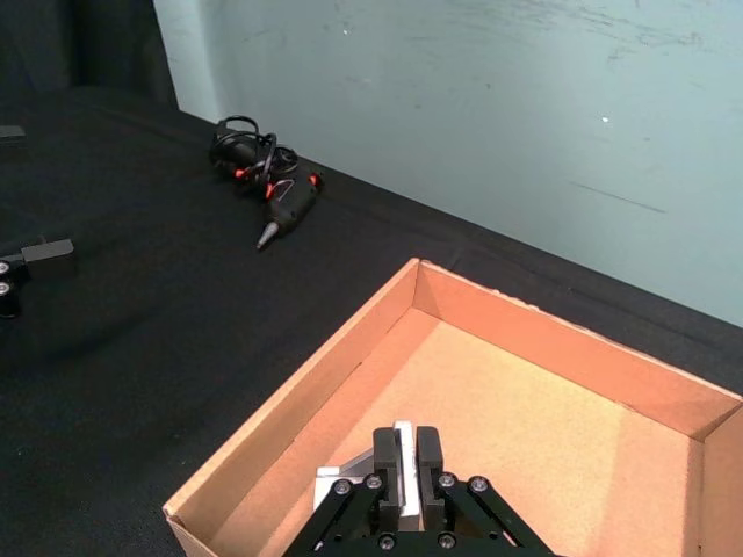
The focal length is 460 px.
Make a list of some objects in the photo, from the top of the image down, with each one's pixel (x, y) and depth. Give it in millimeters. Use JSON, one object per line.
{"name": "black electric screwdriver", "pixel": [255, 161], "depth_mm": 402}
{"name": "cardboard box", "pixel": [604, 448], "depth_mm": 246}

